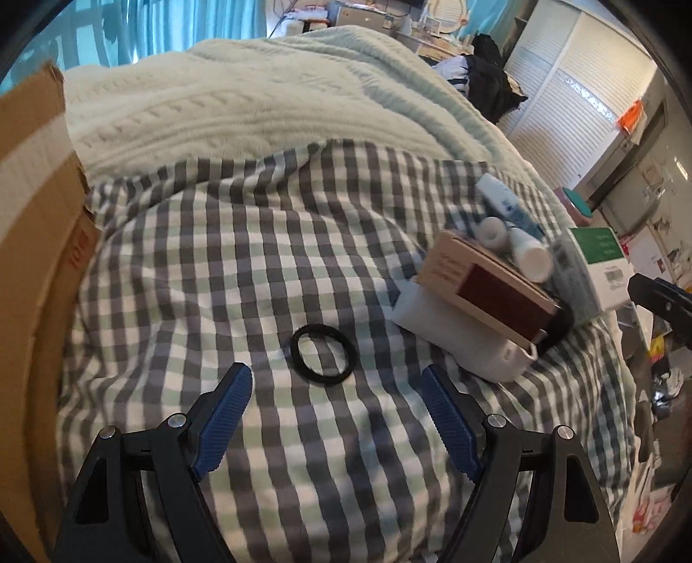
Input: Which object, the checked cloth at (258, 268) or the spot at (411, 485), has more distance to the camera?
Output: The checked cloth at (258, 268).
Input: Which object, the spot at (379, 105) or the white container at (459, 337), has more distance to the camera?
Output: The spot at (379, 105).
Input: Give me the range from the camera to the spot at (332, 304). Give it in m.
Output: 0.160 m.
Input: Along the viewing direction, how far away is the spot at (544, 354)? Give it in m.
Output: 0.169 m.
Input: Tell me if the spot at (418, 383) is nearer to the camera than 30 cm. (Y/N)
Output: Y.
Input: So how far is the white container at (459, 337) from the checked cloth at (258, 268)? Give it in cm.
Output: 12.7 cm.
